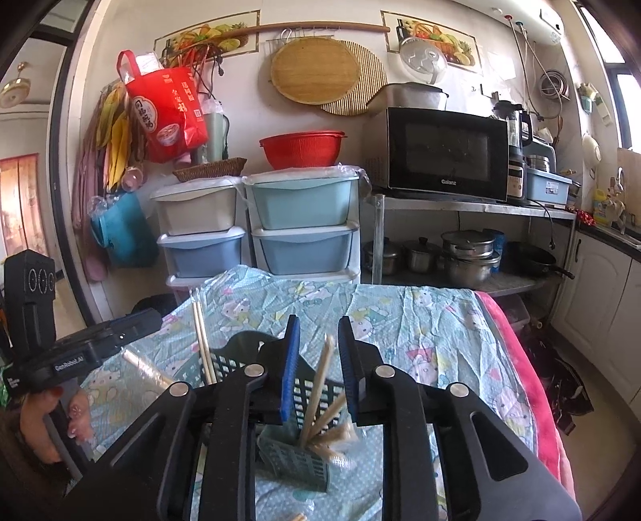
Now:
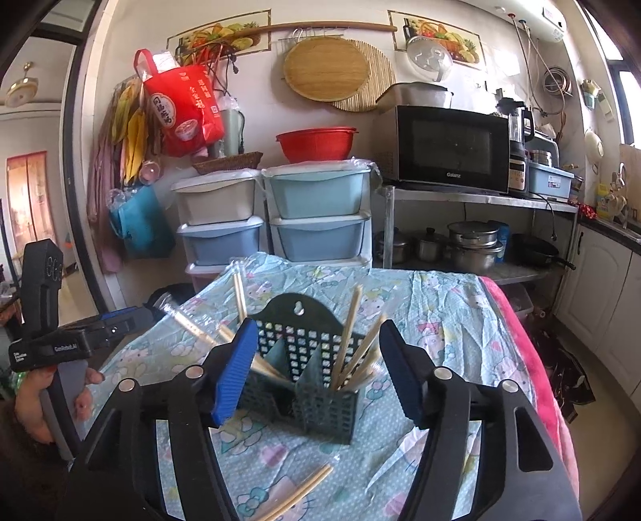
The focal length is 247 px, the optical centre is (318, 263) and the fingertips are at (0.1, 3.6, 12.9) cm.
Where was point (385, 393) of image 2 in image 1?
[368, 434]
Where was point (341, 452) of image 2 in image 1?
[317, 500]
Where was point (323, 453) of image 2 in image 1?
[297, 500]
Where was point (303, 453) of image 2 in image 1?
[274, 499]
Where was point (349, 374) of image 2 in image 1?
[326, 425]
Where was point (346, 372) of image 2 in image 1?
[321, 422]
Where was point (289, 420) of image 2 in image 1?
[258, 464]
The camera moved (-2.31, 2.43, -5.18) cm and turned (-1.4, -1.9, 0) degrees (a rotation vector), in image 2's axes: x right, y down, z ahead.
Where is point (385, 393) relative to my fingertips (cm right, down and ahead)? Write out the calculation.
In image 1: (368, 434)
Lens distortion: too large to triangulate
Depth by eye ≈ 30.7 cm
Right of the camera ≈ 9.6 cm
Down from the camera ≈ 18.5 cm
Offset = (right, down, depth) - fingertips = (9.6, 18.5, 30.7) - (0.1, 3.6, 12.9) = (9.5, 14.9, 17.8) cm
If I closed now, would that point be between the fingertips? no
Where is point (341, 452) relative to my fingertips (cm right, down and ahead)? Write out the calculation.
In image 1: (317, 500)
Lens distortion: too large to triangulate
Depth by eye ≈ 22.7 cm
Right of the camera ≈ 2.8 cm
Down from the camera ≈ 22.4 cm
Offset = (right, down, depth) - fingertips = (2.8, 22.4, 22.7) - (0.1, 3.6, 12.9) = (2.7, 18.8, 9.8) cm
If I closed now, would that point be between the fingertips? no
